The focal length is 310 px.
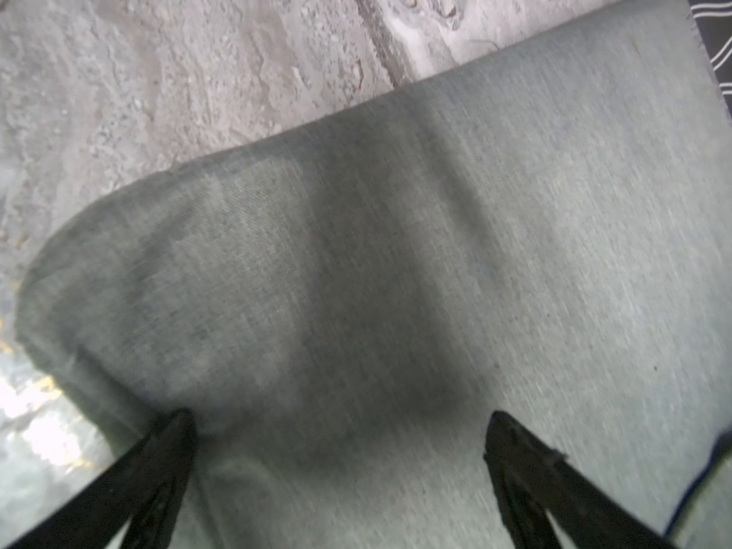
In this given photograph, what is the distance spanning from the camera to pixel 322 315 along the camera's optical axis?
115 mm

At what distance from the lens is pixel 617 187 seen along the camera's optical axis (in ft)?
0.503

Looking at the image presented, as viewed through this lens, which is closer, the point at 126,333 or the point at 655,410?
the point at 126,333

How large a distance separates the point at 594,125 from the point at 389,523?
0.188 meters

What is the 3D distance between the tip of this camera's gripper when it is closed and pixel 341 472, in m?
0.027

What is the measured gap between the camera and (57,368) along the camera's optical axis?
84 millimetres

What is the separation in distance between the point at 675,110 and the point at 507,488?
0.682ft

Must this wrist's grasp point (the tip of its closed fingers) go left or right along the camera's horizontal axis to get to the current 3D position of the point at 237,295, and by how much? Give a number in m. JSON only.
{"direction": "left", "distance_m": 0.038}

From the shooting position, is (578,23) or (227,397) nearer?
(227,397)

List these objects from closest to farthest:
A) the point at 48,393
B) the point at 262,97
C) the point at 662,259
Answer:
the point at 48,393
the point at 262,97
the point at 662,259

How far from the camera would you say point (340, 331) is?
117 mm

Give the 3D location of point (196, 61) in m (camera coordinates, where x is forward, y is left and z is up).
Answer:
(0.106, 0.063, 0.074)

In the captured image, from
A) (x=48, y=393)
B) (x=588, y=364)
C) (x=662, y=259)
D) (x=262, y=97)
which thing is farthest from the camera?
(x=662, y=259)

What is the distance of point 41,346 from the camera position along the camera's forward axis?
0.270 feet

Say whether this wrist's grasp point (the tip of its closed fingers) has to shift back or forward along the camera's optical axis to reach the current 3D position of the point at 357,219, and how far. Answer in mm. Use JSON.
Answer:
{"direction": "forward", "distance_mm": 24}

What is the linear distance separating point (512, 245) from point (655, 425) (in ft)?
0.344

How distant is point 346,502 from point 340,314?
64 millimetres

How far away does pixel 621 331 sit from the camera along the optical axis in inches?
5.72

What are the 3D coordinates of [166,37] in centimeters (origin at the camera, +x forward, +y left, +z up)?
(10.2, 7.2, 7.9)

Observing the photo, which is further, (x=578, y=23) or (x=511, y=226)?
(x=578, y=23)

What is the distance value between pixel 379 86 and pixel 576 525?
0.151 metres

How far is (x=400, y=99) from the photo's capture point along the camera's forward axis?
13.2cm

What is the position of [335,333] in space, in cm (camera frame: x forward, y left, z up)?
(11.6, 1.2, -2.1)

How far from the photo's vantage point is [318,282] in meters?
0.115

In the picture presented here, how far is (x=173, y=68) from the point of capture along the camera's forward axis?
0.336 feet

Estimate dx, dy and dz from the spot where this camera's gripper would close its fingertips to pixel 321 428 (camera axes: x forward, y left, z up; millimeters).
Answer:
(16, 9, -5)

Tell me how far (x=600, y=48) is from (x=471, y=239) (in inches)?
4.92
